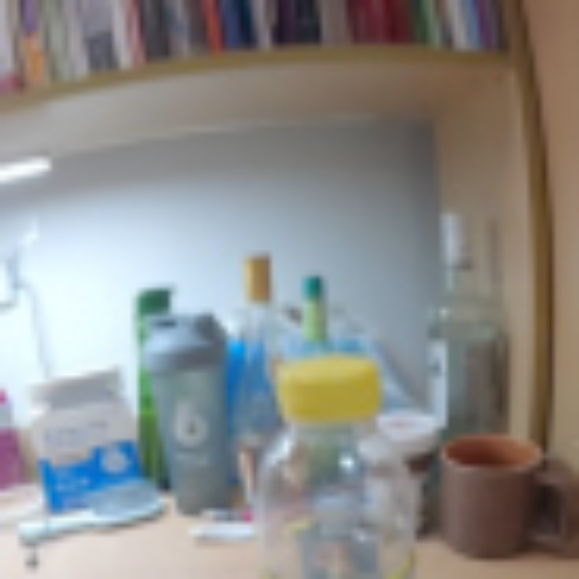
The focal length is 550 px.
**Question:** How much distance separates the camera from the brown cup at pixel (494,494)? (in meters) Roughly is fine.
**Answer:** 0.44 m or so.

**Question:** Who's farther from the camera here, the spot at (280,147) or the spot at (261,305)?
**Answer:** The spot at (280,147) is further.

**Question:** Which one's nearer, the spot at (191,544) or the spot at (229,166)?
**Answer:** The spot at (191,544) sits closer.

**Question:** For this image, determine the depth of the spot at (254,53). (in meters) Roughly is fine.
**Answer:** Close to 0.47 m.

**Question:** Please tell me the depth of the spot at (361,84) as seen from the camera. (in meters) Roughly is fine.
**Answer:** Its depth is about 0.56 m.

